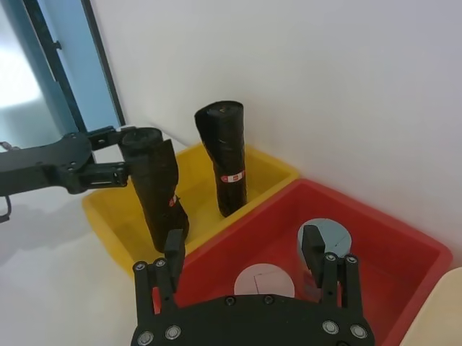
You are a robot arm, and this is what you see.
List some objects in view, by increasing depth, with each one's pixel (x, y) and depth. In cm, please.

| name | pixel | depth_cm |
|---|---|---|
| beige plastic bin | [439, 321] | 25.4 |
| red plastic bin | [401, 264] | 29.6 |
| yellow plastic bin | [115, 215] | 41.0 |

